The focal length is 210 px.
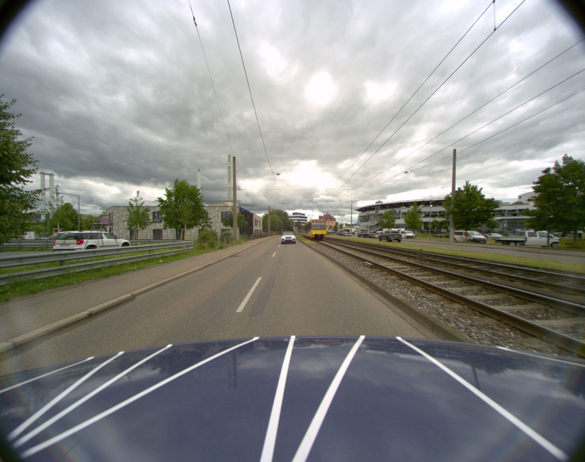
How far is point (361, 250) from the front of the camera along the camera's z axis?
17.5 m

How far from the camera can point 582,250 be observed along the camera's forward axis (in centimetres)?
1821

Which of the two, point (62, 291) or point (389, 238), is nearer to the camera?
point (62, 291)

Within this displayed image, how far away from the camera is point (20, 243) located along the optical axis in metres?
6.02

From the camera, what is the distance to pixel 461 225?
91.5ft

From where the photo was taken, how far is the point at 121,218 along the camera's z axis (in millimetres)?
44923

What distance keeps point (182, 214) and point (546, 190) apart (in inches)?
1413

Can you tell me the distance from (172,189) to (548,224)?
3850 cm

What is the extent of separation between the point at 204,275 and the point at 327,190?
77.0 feet

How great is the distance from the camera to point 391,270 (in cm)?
869

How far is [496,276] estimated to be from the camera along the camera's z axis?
7.76 m

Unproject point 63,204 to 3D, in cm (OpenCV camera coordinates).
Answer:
(-2153, -266, 1918)

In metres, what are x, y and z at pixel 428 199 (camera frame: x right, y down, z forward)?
(47.45, -11.72, 72.36)

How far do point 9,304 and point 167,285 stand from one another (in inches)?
120

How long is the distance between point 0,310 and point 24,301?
0.49m

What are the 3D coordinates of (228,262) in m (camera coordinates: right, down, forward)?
(-3.87, 1.71, 12.29)

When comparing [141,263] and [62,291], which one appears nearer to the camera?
[62,291]

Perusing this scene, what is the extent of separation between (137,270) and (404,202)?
8455cm

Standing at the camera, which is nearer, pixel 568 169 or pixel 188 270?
pixel 188 270

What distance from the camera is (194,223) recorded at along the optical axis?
1034 inches

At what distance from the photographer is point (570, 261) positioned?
38.2 ft

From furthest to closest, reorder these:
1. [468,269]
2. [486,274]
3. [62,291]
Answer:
[468,269] → [486,274] → [62,291]

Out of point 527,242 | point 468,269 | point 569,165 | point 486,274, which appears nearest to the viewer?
point 486,274
